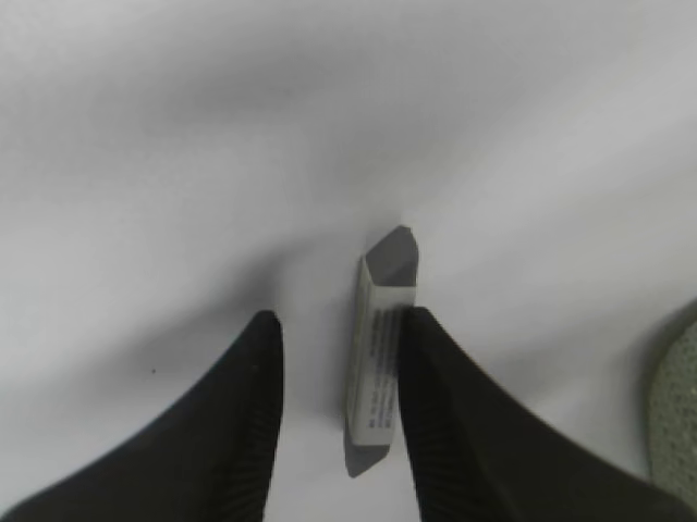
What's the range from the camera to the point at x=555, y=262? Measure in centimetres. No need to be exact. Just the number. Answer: 13
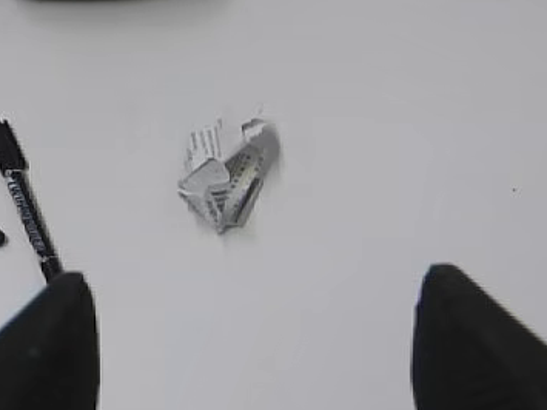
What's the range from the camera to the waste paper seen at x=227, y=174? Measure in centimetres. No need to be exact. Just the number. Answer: 40
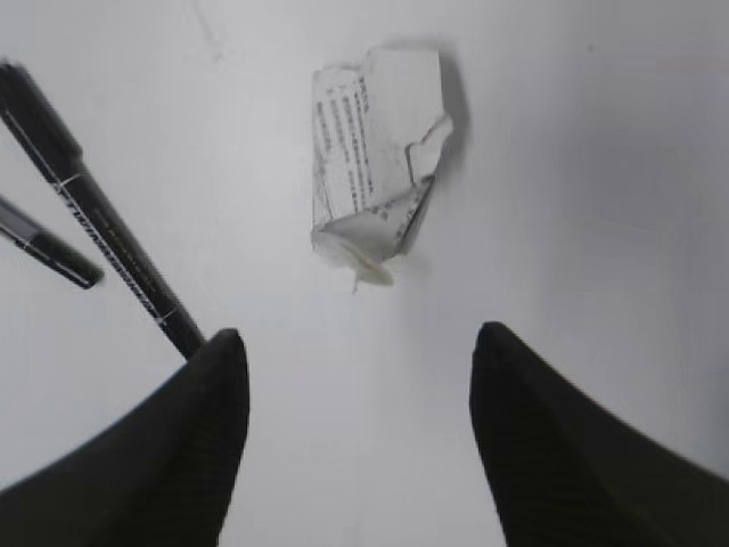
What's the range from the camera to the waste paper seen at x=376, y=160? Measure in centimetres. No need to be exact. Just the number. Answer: 19
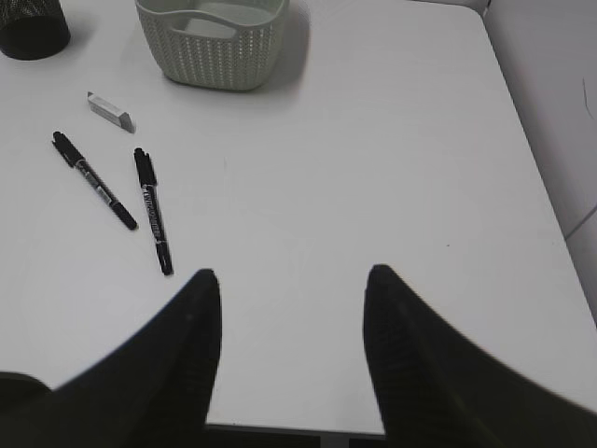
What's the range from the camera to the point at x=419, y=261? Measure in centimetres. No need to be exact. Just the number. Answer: 39
